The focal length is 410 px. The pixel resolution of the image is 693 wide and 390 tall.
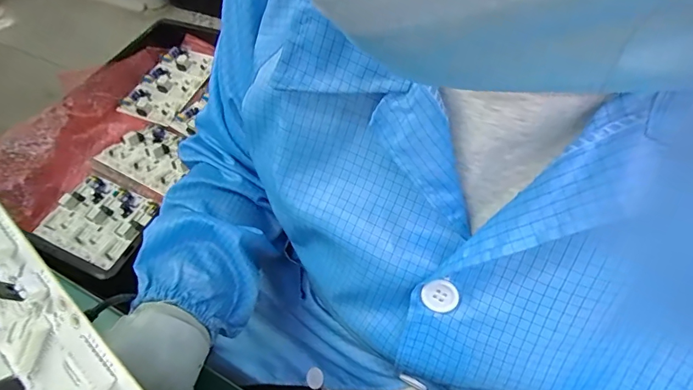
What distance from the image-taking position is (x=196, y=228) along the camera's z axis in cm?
33.7

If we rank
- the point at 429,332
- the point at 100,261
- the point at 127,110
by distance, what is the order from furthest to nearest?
the point at 127,110 > the point at 100,261 > the point at 429,332

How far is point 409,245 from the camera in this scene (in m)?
0.236

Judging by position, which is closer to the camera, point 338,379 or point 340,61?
point 340,61

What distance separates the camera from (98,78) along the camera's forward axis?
36.02 inches

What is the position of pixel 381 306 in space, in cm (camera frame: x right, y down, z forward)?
(2.1, 6.9, 25.3)

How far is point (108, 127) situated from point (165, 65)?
20.5cm

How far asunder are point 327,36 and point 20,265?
0.572 ft

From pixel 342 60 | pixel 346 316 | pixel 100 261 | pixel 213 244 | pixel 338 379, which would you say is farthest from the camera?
pixel 100 261

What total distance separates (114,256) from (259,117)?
584mm

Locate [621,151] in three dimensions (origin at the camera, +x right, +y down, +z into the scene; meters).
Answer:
(0.108, -0.017, 0.162)

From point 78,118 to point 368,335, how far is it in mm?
852

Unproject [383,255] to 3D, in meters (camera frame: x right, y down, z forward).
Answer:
(0.021, 0.035, 0.238)

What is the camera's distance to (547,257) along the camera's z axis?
19.5 cm

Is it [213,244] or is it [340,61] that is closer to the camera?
[340,61]

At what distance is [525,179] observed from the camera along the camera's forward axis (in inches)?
8.20

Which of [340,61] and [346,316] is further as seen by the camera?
[346,316]

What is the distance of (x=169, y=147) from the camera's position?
0.844m

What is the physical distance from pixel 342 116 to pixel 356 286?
0.105 metres

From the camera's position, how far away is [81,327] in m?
0.164

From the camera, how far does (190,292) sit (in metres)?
0.319

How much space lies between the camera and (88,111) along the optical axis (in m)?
0.874

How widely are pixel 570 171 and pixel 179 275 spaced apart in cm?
27.9
